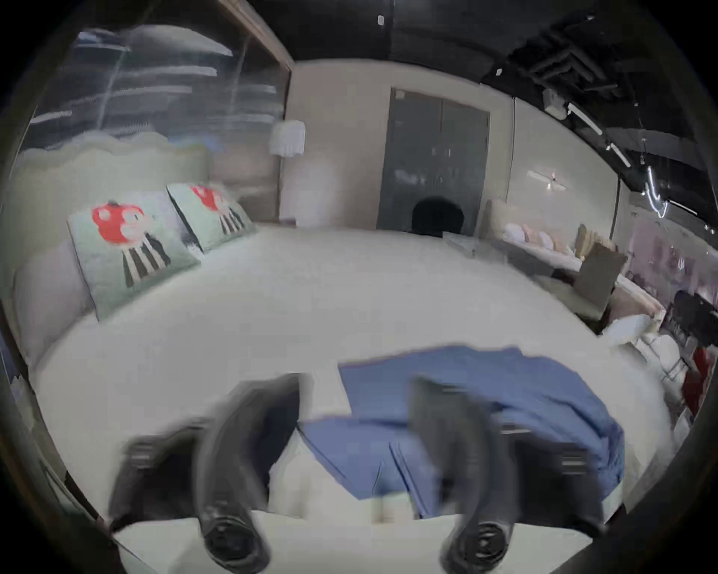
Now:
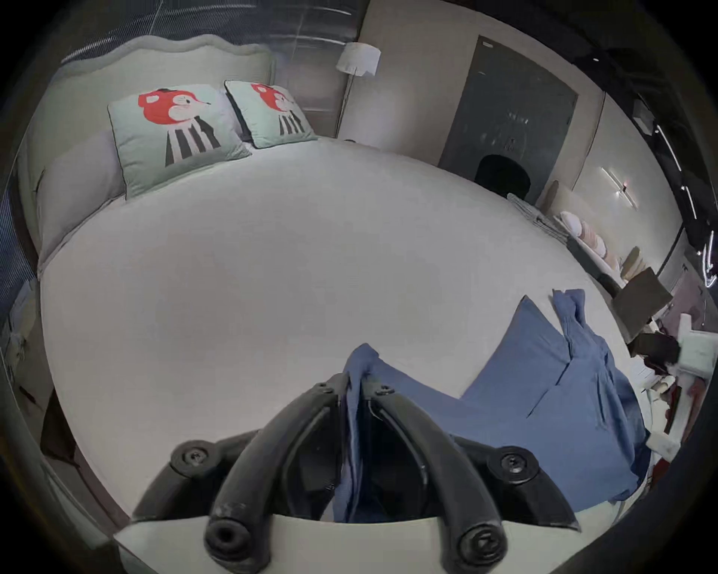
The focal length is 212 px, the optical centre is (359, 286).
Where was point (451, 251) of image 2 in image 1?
[381, 335]
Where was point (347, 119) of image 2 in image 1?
[285, 195]
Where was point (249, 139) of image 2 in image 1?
[196, 243]
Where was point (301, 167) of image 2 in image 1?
[245, 274]
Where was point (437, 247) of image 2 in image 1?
[367, 335]
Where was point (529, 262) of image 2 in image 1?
[463, 311]
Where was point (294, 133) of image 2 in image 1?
[235, 231]
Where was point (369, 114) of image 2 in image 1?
[305, 188]
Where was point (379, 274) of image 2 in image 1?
[317, 379]
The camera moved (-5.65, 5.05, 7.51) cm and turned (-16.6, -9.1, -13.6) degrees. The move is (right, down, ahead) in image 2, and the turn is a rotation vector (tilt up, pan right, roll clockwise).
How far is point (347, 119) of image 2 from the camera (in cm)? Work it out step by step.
Same point in image 1: (285, 195)
Lens distortion: too large to triangulate
Estimated depth ≈ 216.1 cm
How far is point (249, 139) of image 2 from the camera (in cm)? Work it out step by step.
Same point in image 1: (196, 243)
Lens distortion: too large to triangulate
Estimated depth ≈ 66.9 cm
